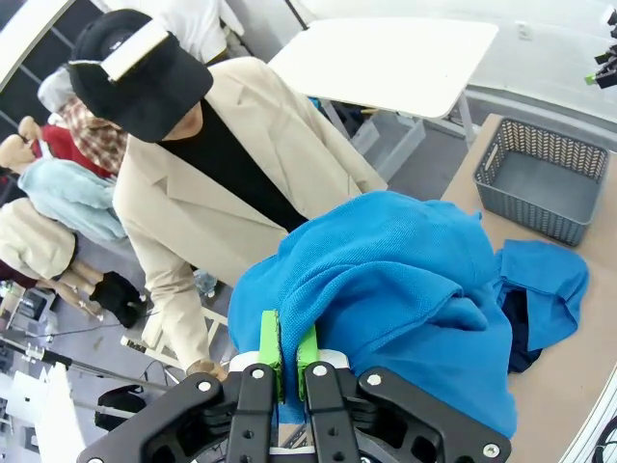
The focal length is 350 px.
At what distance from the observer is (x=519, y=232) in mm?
732

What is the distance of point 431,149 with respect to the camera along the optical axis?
2.10m

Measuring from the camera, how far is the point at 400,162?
6.983ft

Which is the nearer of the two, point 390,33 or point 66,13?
point 390,33

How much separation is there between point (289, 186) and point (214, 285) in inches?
72.37

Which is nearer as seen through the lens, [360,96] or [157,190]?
[157,190]

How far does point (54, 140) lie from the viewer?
7.263 ft

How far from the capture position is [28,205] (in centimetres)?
202.1

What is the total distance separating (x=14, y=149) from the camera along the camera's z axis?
1.24 m

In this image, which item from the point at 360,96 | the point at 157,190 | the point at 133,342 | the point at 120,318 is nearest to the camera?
the point at 157,190

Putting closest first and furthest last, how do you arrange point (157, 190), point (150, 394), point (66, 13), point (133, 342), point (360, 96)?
1. point (157, 190)
2. point (360, 96)
3. point (133, 342)
4. point (150, 394)
5. point (66, 13)

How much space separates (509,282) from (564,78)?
167.1 centimetres

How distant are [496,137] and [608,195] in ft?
1.10

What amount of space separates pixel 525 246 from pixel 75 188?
1.71 meters

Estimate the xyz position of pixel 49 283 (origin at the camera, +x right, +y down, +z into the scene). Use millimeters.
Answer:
(-2471, 467, 2688)

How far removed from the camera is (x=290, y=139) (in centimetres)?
68.5

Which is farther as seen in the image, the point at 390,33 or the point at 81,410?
the point at 81,410

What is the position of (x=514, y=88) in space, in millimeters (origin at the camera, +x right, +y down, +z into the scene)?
(1330, -939, 1843)

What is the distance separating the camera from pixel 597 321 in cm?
54.3

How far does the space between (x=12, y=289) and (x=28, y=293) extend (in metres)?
0.55

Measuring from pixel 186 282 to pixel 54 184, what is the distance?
114.1cm

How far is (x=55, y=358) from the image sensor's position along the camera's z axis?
1.23 m

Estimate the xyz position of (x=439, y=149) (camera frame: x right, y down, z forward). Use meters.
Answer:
(0.833, -0.540, 2.071)
